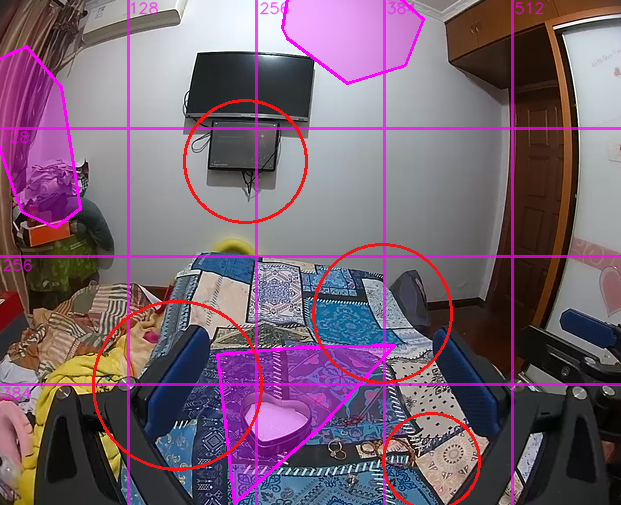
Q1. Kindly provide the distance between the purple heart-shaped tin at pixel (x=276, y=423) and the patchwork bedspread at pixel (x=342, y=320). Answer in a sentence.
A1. The 3D distance between the purple heart-shaped tin at pixel (x=276, y=423) and the patchwork bedspread at pixel (x=342, y=320) comes to 0.50 m.

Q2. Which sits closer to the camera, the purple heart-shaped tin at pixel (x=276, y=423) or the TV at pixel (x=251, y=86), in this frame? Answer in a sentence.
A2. Of the TV at pixel (x=251, y=86) and the purple heart-shaped tin at pixel (x=276, y=423), the one nearer the lens is the purple heart-shaped tin.

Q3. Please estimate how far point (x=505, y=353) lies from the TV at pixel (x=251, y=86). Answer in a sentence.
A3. distance from point (x=505, y=353) to the TV at pixel (x=251, y=86) is roughly 2.37 m

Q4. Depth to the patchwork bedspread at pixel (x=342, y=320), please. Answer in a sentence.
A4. Along the camera's viewing axis, the patchwork bedspread at pixel (x=342, y=320) is 0.79 m out.

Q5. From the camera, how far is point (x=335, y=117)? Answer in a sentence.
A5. The camera is separated from point (x=335, y=117) by 1.49 m.

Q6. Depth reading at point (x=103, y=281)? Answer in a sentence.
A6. Along the camera's viewing axis, point (x=103, y=281) is 1.48 m out.

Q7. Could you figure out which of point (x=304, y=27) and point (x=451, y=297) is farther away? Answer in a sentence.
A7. Of point (x=304, y=27) and point (x=451, y=297), the more remote from the camera is point (x=451, y=297).

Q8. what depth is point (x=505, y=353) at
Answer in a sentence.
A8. Point (x=505, y=353) lies at roughly 1.37 m from the camera.

